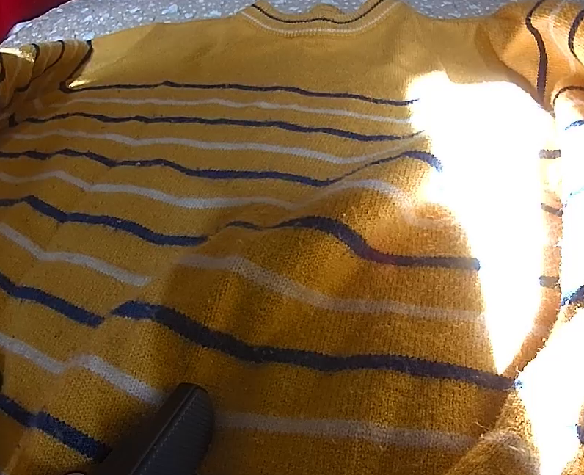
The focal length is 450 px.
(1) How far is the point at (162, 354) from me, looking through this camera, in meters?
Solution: 0.11
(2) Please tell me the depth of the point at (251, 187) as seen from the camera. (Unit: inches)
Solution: 7
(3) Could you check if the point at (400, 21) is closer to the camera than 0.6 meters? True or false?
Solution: True
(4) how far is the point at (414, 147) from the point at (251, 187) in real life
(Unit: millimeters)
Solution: 65
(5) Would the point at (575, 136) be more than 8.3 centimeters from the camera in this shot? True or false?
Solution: True
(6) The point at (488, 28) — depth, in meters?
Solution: 0.26
